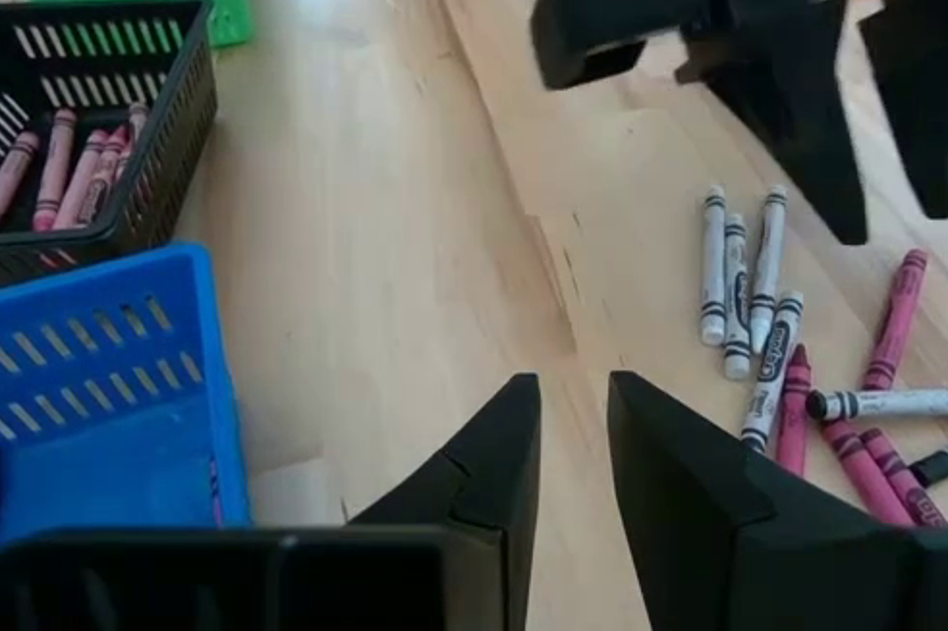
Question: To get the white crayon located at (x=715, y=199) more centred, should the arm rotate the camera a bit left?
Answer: No

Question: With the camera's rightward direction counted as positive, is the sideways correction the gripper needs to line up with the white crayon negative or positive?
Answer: Positive

